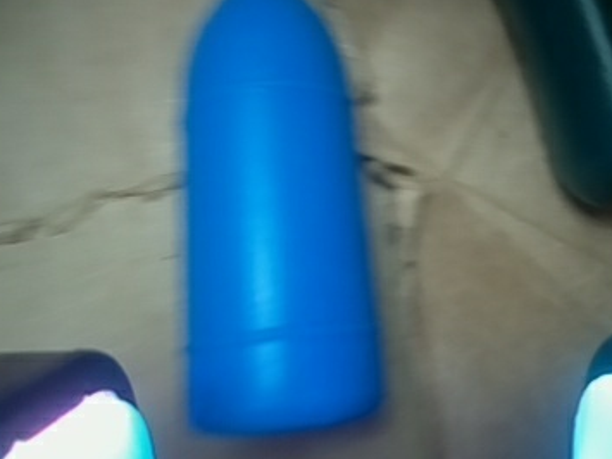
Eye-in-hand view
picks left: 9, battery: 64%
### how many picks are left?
9 picks

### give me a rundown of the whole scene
A bright blue, bottle-shaped object with a tapered top lies on a beige-grey surface with dark crack-like lines. A dark teal rounded object comes in at the top right, and the gripper's fingers show at the bottom corners with bright glare on them. The image is a bit blurry.

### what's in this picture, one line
A slightly blurry wrist-cam view of a bright blue bottle-shaped object on a beige-grey, cracked-looking surface, with part of a dark teal object beside it.

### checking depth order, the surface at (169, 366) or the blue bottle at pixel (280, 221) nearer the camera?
The blue bottle at pixel (280, 221) sits closer.

